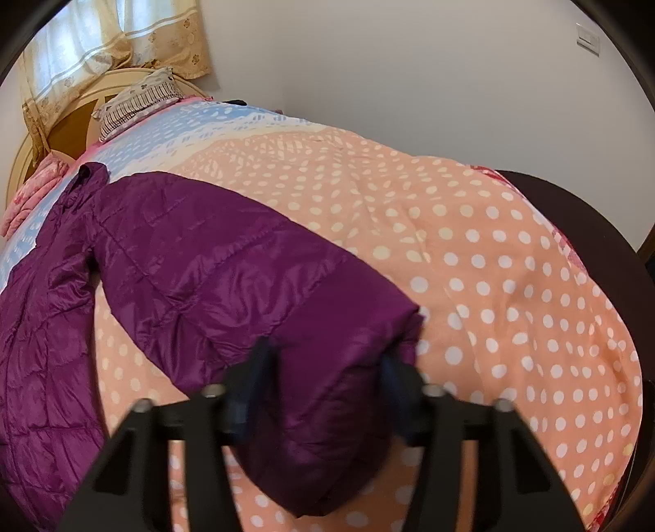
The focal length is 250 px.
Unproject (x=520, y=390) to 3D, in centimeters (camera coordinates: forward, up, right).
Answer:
(10.4, -6.7, 12.1)

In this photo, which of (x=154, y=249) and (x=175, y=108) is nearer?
(x=154, y=249)

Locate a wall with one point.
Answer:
[409, 61]

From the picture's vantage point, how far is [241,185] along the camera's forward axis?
261mm

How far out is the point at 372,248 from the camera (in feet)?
0.598

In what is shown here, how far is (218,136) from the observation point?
41.7 centimetres

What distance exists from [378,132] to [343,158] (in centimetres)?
108.7

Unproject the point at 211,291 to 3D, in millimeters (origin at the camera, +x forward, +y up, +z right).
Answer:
(162, -8, -75)

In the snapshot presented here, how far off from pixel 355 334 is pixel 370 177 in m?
0.210

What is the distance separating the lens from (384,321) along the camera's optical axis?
11.1 cm

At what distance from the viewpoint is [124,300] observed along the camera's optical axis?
0.160 m

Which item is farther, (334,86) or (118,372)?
(334,86)

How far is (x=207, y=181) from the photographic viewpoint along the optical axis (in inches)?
11.13

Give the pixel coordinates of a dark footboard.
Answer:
(593,229)

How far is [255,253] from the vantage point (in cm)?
17.6

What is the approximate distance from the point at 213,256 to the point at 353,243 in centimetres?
10.7

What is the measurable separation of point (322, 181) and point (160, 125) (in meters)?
0.844

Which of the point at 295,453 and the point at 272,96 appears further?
the point at 272,96

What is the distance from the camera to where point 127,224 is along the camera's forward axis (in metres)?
0.207
